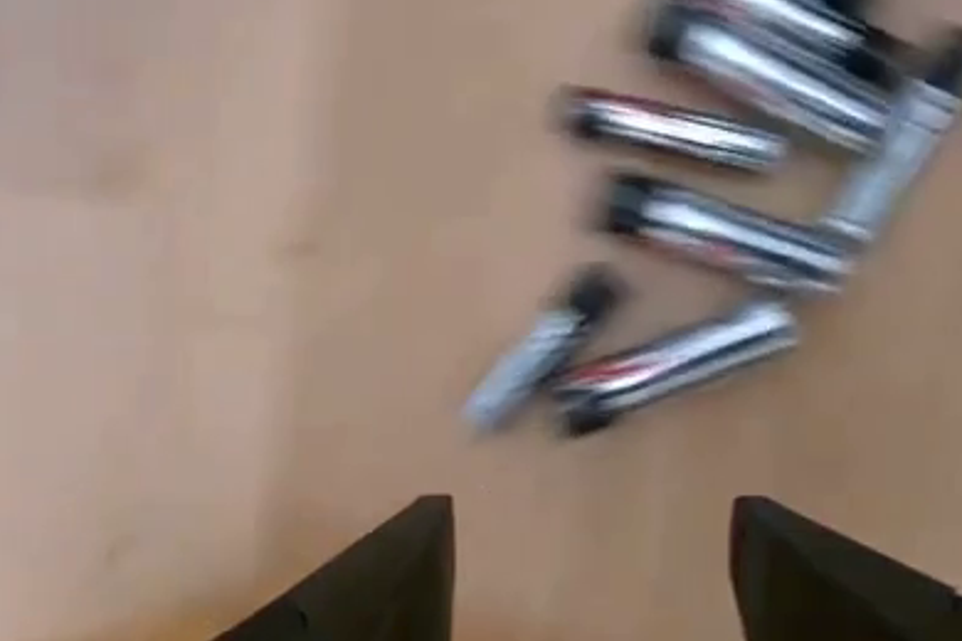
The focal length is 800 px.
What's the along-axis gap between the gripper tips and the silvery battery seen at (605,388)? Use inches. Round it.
roughly 2 in

